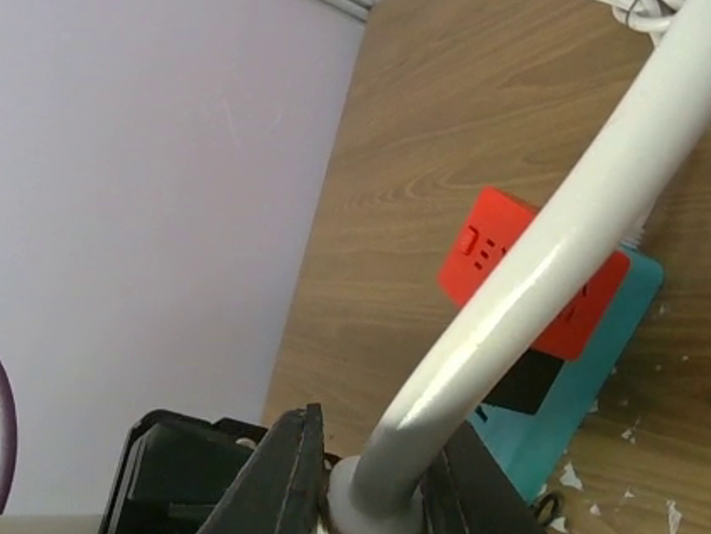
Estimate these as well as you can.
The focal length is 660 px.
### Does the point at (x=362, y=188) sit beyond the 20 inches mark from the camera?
yes

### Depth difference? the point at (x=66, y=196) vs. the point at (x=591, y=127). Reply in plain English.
Something like 13.1 inches.

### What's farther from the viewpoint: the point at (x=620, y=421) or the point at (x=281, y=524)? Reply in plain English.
It's the point at (x=620, y=421).

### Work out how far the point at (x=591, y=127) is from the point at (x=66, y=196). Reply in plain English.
Roughly 22.8 inches in a straight line.

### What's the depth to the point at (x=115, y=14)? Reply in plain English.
The depth is 30.3 inches.

